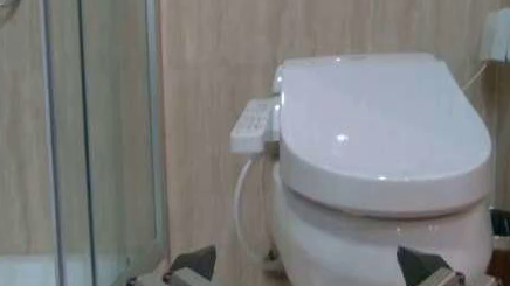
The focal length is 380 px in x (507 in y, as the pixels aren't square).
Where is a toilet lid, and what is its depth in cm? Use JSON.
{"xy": [384, 137], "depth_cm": 63.3}
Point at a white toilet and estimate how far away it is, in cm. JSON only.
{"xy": [381, 169], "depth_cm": 54.8}
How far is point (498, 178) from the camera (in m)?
1.23
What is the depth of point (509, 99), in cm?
117.6
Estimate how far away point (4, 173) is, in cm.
125.2
